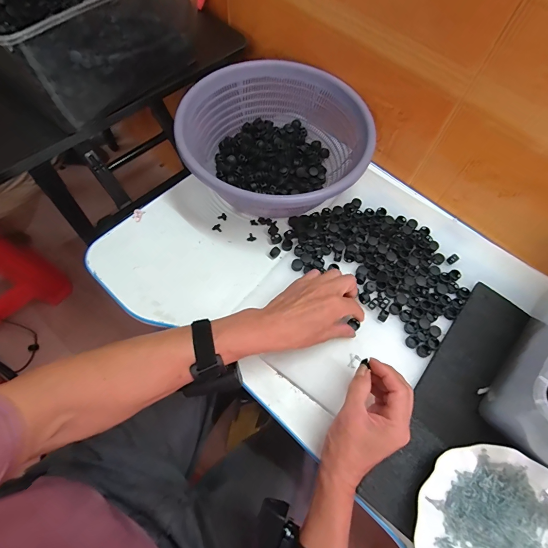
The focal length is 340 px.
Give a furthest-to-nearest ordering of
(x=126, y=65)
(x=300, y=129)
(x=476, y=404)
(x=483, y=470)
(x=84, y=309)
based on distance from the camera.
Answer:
(x=84, y=309) > (x=300, y=129) > (x=126, y=65) > (x=476, y=404) > (x=483, y=470)

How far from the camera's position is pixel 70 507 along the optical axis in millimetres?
350

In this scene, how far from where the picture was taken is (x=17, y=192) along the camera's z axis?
2.756 ft

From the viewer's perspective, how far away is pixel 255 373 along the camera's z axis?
449 mm

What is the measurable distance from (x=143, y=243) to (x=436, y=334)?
1.496 ft

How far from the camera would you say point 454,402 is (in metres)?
0.431

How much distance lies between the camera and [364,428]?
34.9 centimetres

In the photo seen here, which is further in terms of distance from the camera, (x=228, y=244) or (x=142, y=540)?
(x=228, y=244)

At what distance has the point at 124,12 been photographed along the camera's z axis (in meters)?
0.530

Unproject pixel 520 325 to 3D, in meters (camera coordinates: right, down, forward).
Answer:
(0.341, 0.071, 0.474)

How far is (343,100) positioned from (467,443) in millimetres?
518

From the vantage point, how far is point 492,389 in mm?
430

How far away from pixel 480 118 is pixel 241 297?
41.3cm

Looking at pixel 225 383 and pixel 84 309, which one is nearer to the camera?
pixel 225 383

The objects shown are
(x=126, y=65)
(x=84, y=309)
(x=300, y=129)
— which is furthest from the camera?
(x=84, y=309)

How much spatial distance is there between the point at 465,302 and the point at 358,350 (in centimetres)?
17.9

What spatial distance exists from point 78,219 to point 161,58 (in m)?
0.326

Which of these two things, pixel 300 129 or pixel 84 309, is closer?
pixel 300 129

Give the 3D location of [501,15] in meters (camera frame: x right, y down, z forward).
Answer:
(0.252, -0.286, 0.380)

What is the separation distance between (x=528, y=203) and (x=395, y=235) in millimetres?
184

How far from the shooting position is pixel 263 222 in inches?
22.05

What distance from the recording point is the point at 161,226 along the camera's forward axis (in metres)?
0.556

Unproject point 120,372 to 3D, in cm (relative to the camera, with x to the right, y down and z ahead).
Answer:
(-14.8, 9.5, 33.1)
